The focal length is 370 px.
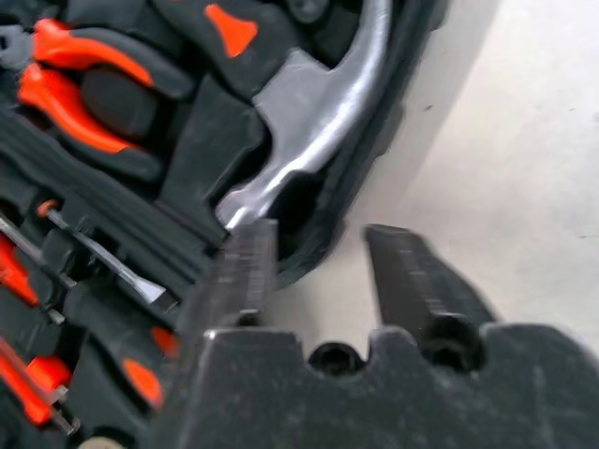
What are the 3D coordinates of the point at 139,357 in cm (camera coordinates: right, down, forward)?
(-6.8, 6.2, 16.2)

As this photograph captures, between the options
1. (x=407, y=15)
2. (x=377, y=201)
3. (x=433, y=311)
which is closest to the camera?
(x=433, y=311)

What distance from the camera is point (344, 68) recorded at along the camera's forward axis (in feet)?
0.391

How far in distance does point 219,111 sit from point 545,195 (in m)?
0.120

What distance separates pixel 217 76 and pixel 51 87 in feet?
0.276

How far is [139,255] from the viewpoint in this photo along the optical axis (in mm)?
161

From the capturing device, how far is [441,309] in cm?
6.6

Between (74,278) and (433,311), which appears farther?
(74,278)

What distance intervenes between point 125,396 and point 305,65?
0.532ft

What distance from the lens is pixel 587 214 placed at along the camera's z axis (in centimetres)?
12.3

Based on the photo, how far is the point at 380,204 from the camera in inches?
5.88

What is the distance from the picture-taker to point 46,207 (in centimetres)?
18.0

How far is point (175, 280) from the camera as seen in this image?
0.155 metres

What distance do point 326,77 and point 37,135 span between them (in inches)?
5.58

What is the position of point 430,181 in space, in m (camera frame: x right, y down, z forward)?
(0.052, -0.014, 0.141)

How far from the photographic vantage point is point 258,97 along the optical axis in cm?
13.2

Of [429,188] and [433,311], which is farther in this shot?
[429,188]

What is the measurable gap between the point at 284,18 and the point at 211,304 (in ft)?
0.338

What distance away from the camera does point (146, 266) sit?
0.161 m

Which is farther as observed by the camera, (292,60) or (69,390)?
(69,390)

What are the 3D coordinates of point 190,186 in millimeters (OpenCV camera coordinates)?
(-41, -13, 145)

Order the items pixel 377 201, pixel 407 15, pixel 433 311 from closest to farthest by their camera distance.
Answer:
pixel 433 311 < pixel 407 15 < pixel 377 201

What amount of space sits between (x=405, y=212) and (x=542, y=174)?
1.88 inches
